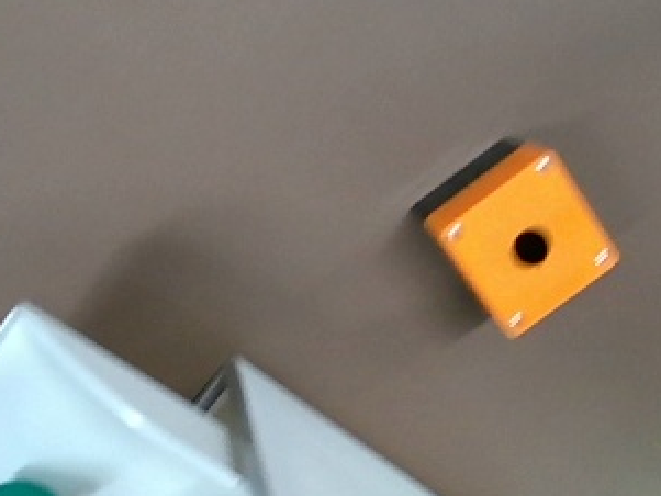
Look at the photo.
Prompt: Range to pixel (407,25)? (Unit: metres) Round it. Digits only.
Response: 0.48

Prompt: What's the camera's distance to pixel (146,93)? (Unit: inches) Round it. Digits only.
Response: 18

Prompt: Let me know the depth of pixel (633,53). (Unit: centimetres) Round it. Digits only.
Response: 50

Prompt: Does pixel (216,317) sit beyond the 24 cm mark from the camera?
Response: yes

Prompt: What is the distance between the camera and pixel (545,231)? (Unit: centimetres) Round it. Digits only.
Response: 46

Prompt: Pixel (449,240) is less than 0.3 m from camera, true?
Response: no

